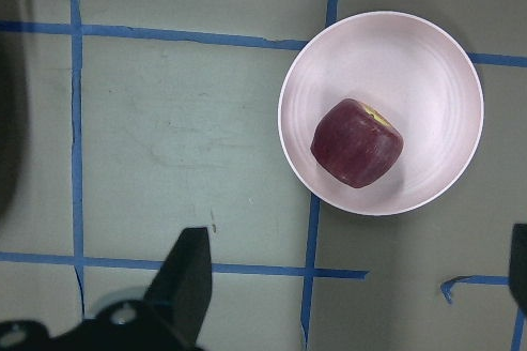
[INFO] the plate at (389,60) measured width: 20 cm.
